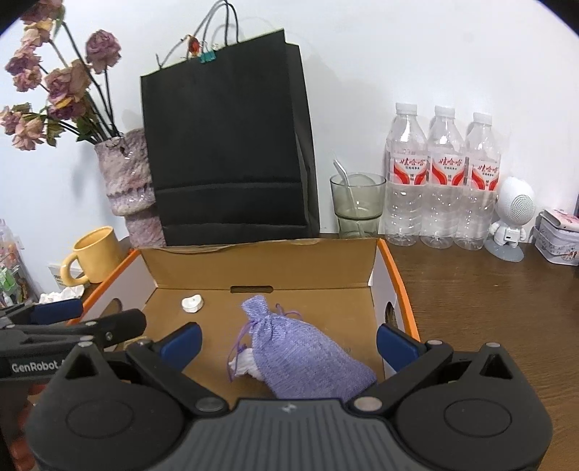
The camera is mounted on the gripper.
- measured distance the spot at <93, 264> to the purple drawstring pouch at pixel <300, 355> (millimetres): 415
